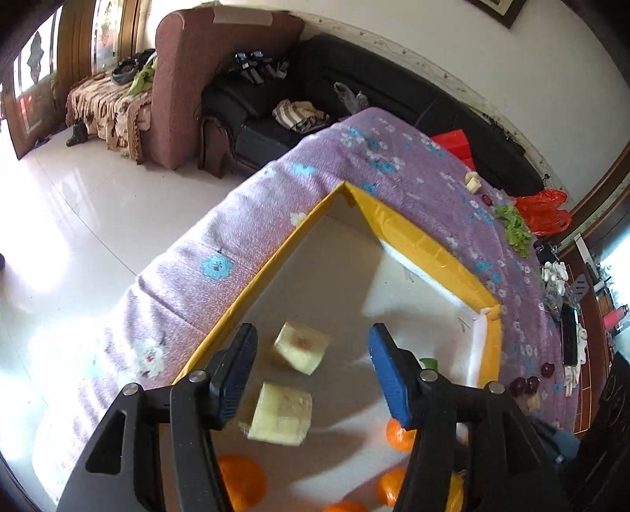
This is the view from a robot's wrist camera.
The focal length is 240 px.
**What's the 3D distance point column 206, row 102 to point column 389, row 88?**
roughly 982 mm

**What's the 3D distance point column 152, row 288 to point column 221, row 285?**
roughly 54 mm

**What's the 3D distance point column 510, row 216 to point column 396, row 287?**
roughly 422 mm

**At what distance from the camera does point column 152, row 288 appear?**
roughly 148 mm

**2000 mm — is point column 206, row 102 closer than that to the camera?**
yes

